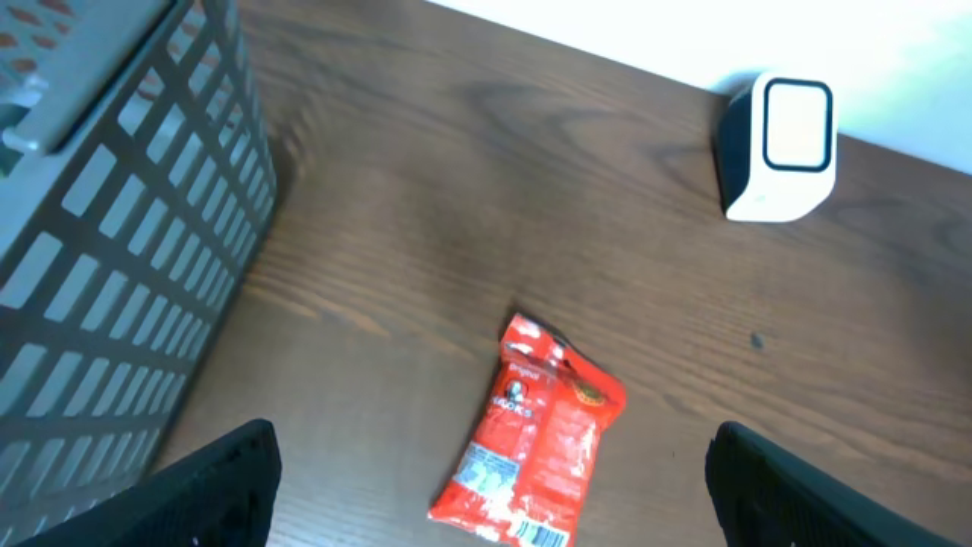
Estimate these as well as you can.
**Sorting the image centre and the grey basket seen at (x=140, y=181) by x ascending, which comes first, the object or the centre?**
The object.

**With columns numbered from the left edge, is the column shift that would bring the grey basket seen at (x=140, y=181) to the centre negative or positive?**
Positive.

